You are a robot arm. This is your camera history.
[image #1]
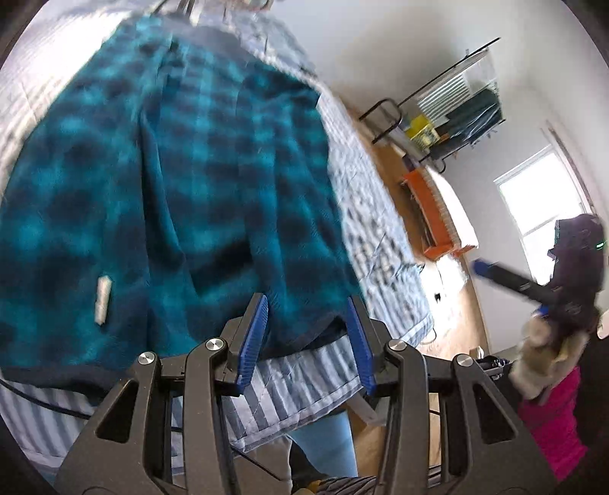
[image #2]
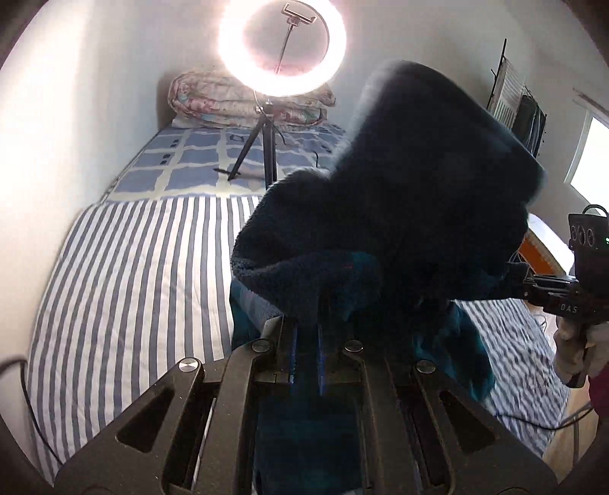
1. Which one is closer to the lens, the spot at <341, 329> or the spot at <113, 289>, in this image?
I'd say the spot at <341, 329>.
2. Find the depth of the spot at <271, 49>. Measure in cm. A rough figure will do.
35 cm, roughly.
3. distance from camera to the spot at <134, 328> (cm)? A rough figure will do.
Maybe 21 cm.
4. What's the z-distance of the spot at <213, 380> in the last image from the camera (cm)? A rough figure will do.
That's 6 cm.
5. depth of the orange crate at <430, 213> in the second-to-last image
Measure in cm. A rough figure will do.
Approximately 160 cm.
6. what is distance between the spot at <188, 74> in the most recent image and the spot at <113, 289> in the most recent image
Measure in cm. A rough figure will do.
Just about 86 cm.
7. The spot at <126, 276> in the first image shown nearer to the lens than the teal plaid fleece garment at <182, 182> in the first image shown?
Yes
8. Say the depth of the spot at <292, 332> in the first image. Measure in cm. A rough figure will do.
The spot at <292, 332> in the first image sits about 21 cm away.
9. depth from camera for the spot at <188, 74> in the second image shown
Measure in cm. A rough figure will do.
66 cm from the camera.
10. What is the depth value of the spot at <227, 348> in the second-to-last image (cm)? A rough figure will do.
I'd say 8 cm.
